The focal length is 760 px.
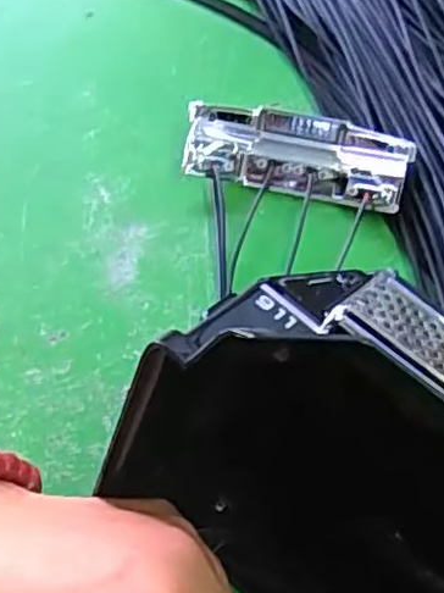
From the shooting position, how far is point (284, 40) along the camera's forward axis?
392mm

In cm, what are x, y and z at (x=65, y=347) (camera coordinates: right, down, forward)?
(-6.4, 2.1, 31.0)

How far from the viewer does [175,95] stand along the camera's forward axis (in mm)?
370

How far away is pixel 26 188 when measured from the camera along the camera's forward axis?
1.134 feet

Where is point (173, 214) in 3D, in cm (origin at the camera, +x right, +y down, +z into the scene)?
(-2.2, -3.7, 33.9)

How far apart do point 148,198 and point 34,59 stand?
106 mm

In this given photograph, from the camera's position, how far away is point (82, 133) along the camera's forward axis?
0.359 meters

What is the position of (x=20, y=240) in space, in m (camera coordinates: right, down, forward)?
(-0.089, -0.025, 0.332)

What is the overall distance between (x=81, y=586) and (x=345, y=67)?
0.915 ft

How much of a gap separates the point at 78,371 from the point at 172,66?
0.547ft

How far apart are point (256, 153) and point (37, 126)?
108 mm

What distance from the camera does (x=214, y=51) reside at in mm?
387

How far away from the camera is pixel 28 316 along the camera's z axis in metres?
0.315

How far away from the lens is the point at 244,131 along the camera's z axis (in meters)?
0.347

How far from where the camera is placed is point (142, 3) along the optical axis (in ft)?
1.312

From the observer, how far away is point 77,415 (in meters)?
0.296

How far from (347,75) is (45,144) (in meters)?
0.149
